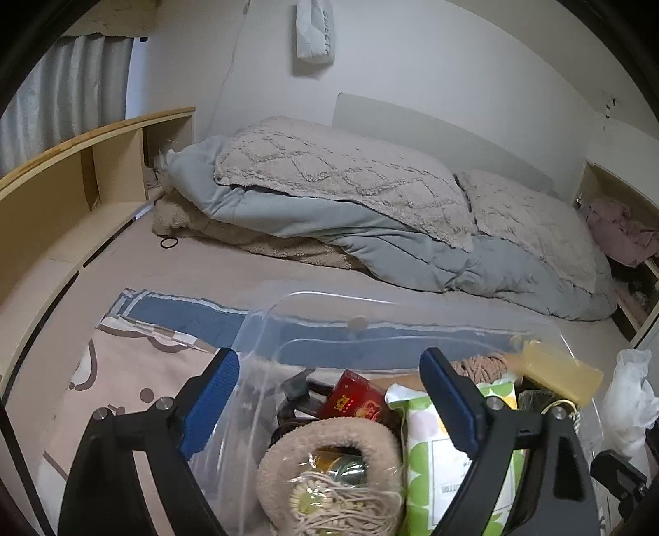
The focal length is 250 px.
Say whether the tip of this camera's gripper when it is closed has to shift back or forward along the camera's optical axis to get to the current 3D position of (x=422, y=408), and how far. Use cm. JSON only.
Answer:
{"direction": "forward", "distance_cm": 4.6}

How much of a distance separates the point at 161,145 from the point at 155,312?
863mm

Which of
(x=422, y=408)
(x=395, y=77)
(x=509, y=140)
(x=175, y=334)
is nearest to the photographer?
(x=422, y=408)

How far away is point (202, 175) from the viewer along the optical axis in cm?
48.6

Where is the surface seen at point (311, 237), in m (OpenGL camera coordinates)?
(-0.036, 0.105, -0.582)

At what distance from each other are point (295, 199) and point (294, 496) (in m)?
0.520

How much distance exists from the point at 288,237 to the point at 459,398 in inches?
20.46

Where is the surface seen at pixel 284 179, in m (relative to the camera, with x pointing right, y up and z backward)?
(-0.097, 0.234, -0.536)

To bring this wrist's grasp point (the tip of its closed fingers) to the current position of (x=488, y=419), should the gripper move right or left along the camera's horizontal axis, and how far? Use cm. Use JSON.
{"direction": "right", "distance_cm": 5.4}

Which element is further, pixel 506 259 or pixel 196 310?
pixel 506 259

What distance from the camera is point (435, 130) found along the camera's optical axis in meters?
0.788

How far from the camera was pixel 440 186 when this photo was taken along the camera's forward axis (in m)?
0.573

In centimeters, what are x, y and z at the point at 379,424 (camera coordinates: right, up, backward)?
(4.6, -12.5, -19.4)

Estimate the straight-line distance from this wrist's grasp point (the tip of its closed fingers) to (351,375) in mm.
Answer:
124

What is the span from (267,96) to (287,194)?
53.9 cm

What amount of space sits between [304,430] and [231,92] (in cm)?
104.8

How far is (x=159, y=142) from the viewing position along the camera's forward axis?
2.557 ft

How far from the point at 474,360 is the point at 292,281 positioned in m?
0.390

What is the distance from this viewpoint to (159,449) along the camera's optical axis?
0.160ft

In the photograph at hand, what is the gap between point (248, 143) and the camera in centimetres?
53.7

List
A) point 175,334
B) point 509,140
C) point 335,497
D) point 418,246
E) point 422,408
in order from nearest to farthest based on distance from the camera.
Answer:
point 335,497 → point 422,408 → point 175,334 → point 418,246 → point 509,140

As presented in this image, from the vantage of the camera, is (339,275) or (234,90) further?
(234,90)

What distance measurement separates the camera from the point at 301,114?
0.783m

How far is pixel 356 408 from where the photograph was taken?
0.222m

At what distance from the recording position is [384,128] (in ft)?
2.638

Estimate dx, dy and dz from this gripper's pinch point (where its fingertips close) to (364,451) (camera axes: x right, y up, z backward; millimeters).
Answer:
(29, -94, -32)

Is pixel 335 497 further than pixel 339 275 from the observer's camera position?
No
